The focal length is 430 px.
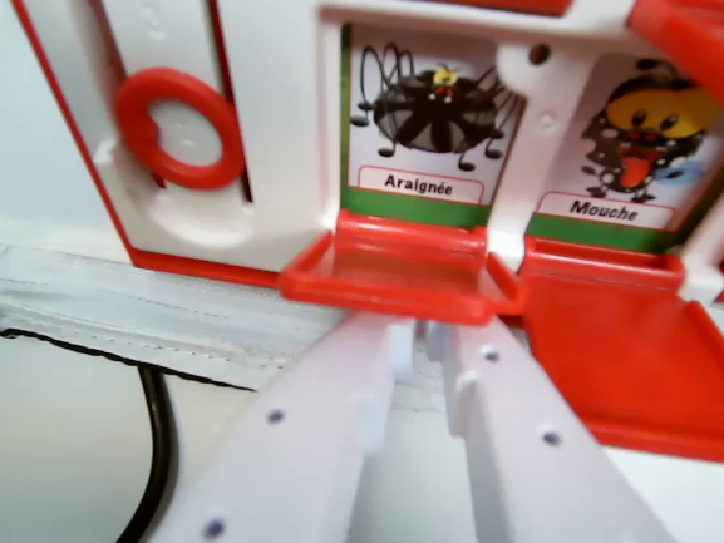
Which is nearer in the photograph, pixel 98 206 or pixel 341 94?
pixel 341 94

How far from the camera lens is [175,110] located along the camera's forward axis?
6.5cm

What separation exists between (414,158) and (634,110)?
3.1 centimetres

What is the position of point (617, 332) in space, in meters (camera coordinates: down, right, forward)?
(0.009, 0.037, 0.063)

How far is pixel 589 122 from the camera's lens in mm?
61

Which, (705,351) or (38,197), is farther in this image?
(38,197)

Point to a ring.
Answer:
(178,128)

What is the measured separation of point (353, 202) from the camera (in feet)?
0.255

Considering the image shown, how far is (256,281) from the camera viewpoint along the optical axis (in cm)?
8.9

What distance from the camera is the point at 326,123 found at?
6.3 centimetres

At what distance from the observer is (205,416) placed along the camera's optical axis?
0.366 feet

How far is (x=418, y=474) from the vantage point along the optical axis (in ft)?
0.351

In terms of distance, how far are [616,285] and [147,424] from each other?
110 millimetres

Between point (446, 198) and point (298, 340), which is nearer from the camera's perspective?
point (446, 198)

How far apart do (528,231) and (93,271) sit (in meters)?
0.094

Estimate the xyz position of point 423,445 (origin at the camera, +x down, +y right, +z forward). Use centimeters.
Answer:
(4.2, 1.5, 10.6)

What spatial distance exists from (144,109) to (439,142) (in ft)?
0.145

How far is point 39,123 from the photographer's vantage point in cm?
10.0
